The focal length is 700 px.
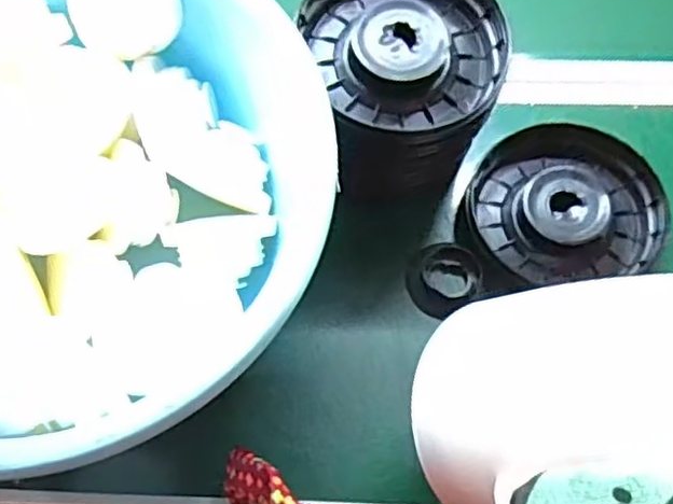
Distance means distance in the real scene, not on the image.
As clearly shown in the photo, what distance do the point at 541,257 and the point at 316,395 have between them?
0.661 feet

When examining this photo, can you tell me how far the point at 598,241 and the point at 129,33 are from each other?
376mm

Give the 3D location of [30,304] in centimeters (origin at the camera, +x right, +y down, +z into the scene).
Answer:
(-21.1, 3.6, 46.4)

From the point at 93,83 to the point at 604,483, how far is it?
41.7 cm

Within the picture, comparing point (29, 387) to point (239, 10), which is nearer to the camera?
point (29, 387)

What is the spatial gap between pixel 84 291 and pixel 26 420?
104 mm

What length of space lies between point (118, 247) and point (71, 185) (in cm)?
5.2

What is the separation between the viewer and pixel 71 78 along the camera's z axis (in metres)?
0.495

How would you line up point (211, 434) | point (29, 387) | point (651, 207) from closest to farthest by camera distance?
point (29, 387) < point (211, 434) < point (651, 207)

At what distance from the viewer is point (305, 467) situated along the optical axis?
467 millimetres

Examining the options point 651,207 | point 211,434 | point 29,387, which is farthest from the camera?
point 651,207

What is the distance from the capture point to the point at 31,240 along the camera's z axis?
18.23 inches

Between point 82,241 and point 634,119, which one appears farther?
point 634,119

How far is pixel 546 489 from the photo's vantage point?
0.885ft

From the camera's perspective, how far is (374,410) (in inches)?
19.33

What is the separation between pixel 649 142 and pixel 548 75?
0.142 metres

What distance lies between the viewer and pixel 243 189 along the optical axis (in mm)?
534

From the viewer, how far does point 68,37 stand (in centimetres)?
49.8

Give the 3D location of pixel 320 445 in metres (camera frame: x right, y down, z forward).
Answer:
(-0.011, 0.136, 0.477)

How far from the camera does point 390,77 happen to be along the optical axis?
18.98 inches

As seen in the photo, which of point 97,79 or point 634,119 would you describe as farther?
point 634,119

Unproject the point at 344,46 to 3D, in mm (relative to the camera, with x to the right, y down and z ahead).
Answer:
(3, -137, 503)

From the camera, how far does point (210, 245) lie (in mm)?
505
